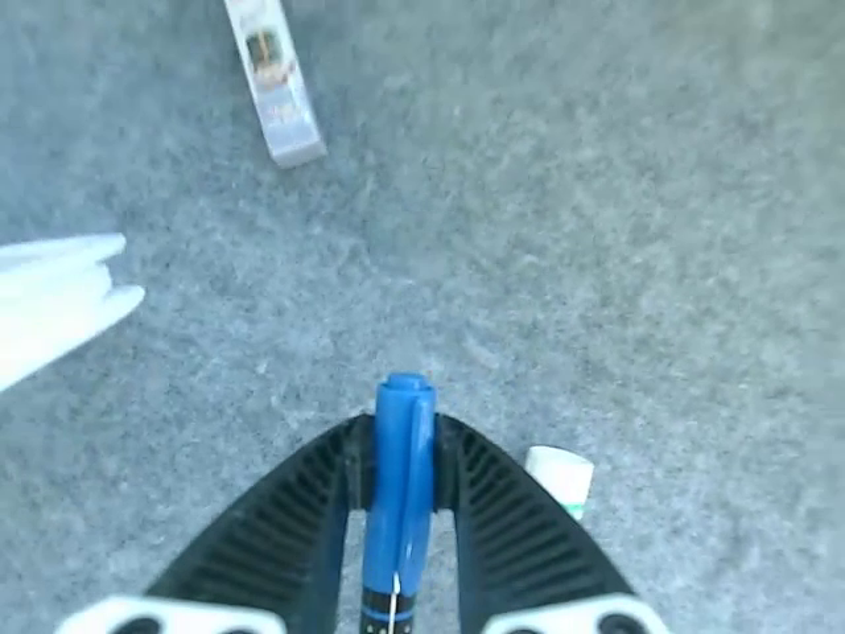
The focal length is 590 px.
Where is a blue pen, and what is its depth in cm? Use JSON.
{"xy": [403, 489], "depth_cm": 12.2}
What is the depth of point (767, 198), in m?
0.190
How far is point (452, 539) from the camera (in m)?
0.193
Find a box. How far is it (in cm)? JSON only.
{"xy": [273, 83], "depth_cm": 18.1}
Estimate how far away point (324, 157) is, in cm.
19.3
